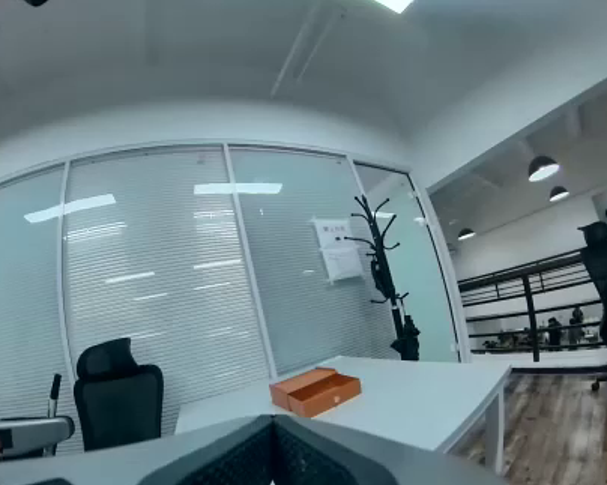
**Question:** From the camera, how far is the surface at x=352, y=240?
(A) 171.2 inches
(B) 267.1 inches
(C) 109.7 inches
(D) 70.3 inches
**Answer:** (D) 70.3 inches

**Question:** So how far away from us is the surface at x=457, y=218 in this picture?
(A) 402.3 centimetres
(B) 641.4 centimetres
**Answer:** (A) 402.3 centimetres

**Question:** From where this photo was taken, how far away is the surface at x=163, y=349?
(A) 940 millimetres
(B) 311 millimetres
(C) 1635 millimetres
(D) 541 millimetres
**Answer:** (A) 940 millimetres

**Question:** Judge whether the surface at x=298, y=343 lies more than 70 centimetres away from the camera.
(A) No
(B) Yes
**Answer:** (B) Yes

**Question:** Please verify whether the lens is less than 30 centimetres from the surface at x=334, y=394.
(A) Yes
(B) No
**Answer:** (B) No

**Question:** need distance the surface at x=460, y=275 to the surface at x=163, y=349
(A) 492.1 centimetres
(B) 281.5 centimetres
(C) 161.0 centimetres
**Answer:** (A) 492.1 centimetres

